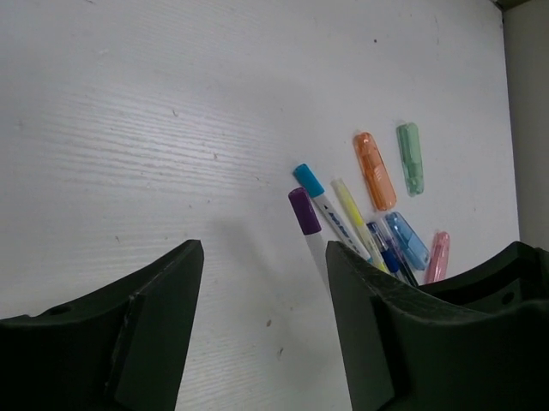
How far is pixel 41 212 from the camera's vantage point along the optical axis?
18.1cm

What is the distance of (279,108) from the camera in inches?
11.34

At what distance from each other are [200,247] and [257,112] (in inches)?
6.23

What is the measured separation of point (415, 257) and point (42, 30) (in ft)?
1.247

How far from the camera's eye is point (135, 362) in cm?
8.0

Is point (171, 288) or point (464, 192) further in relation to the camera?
point (464, 192)

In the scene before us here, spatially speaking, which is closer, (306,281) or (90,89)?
(90,89)

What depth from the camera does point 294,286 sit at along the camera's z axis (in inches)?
11.15

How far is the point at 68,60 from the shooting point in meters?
0.194

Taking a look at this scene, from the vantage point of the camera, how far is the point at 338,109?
33.4cm

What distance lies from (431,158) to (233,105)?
295 millimetres

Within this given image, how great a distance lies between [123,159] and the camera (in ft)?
0.685

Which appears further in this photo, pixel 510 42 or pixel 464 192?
pixel 510 42

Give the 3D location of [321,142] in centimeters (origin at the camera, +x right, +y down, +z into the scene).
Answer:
(4.2, -6.4, 31.6)

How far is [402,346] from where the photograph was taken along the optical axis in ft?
0.204

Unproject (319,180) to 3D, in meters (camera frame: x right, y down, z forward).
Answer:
(0.039, -0.028, 0.310)

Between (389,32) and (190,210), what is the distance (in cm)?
33.4

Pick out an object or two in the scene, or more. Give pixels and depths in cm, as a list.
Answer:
- white table [172, 103]: 23.1 cm
